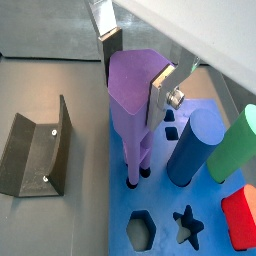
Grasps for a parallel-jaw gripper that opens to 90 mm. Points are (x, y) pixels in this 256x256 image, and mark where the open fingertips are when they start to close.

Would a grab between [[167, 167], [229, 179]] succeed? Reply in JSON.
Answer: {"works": false, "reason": "slips"}

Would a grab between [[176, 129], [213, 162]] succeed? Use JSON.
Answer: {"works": true}

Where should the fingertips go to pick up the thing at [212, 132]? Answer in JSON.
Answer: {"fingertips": [[176, 124], [216, 163]]}

